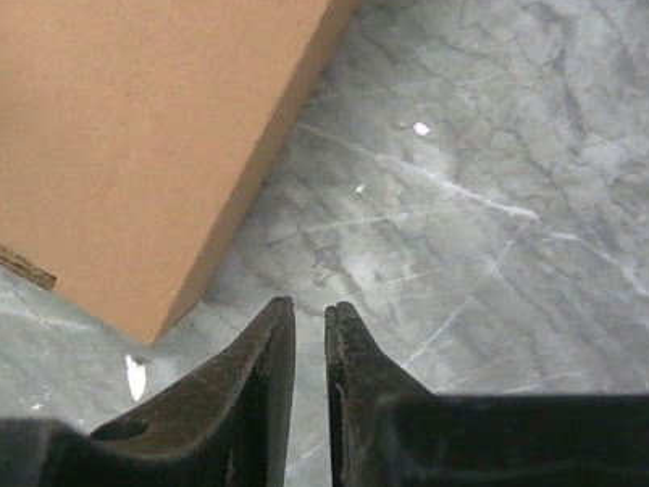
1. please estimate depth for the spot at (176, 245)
around 16.3 cm
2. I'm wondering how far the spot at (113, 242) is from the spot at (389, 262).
around 9.0 cm
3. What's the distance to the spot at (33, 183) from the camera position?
around 16.4 cm
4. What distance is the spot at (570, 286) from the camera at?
around 20.8 cm
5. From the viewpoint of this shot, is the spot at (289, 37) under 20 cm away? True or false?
true
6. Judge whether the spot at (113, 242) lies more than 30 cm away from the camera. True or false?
false
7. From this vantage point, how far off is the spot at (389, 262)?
around 21.2 cm
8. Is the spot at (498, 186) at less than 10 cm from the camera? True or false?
false
